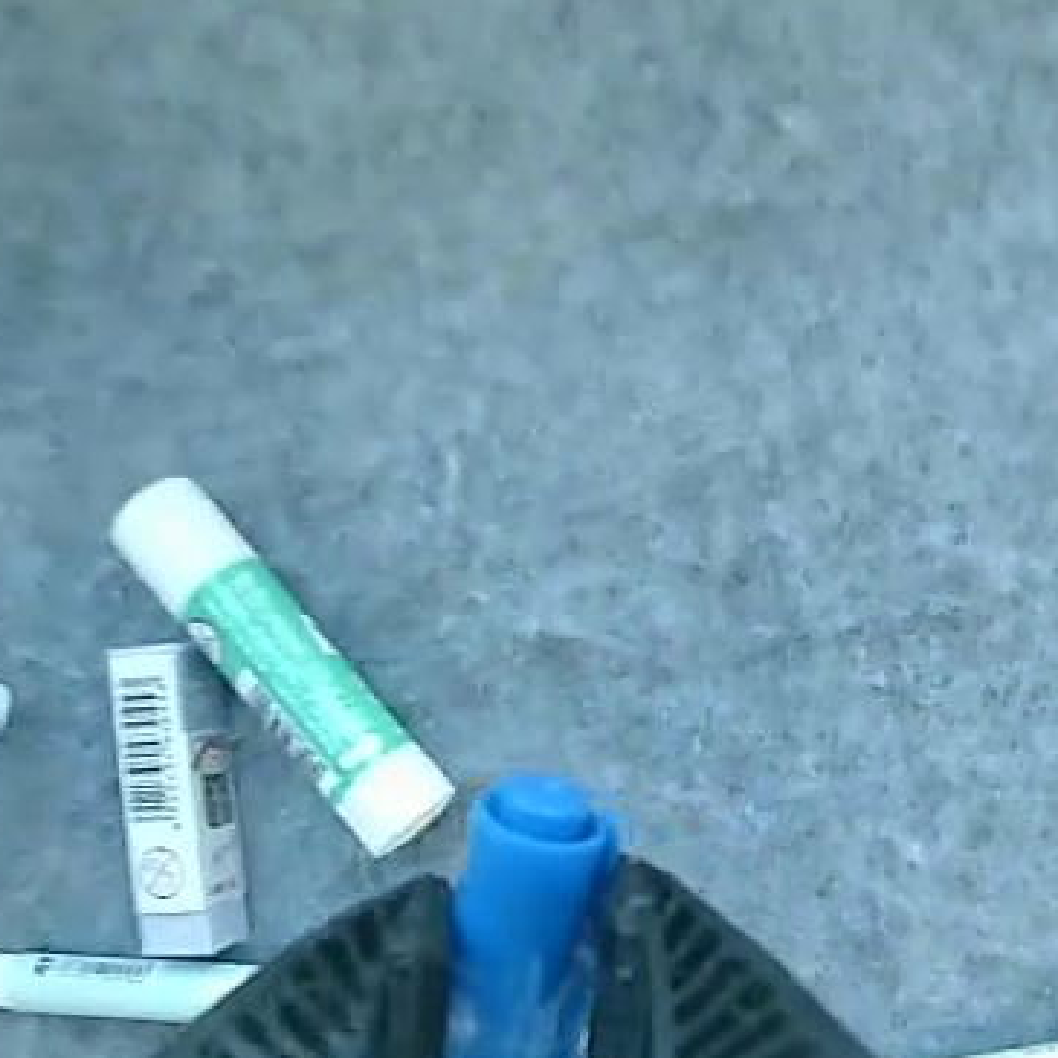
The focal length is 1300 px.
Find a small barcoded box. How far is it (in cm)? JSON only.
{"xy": [175, 795], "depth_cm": 25.3}
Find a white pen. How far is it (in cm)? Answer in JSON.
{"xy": [94, 984], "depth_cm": 26.8}
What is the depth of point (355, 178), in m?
0.255
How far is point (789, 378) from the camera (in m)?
0.236
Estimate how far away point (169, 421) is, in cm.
26.7
